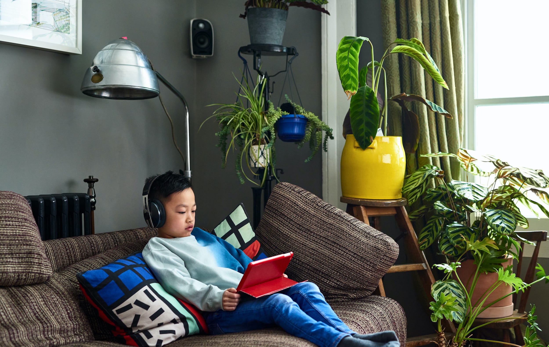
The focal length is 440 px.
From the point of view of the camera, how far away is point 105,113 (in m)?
2.25

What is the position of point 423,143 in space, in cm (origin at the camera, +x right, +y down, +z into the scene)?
(74, -15, 217)

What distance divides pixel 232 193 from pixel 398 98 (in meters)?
1.22

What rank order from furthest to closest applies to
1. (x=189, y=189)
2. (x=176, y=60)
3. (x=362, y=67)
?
(x=176, y=60) → (x=362, y=67) → (x=189, y=189)

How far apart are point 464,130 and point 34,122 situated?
7.00ft

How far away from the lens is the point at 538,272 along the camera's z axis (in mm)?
1749

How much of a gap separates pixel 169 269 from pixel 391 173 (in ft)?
3.36

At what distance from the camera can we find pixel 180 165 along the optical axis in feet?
9.05

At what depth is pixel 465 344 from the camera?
1890 mm

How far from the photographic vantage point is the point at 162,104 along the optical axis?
2461 millimetres

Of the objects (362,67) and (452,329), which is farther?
(362,67)

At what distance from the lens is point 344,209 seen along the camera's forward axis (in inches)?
96.8

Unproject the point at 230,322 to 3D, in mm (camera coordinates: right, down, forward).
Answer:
(-134, 453, 1328)

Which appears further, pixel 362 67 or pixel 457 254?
pixel 362 67

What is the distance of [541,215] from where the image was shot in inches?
85.4

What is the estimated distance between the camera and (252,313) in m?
1.30

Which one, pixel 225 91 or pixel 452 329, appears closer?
pixel 452 329

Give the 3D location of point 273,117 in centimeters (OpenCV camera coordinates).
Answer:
(0, -27, 216)

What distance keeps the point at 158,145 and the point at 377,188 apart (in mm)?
1342

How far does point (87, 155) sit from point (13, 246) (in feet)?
3.06

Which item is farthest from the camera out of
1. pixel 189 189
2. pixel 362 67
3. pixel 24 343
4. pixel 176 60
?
pixel 176 60

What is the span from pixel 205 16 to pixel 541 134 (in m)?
2.07

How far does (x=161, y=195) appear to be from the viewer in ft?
5.06
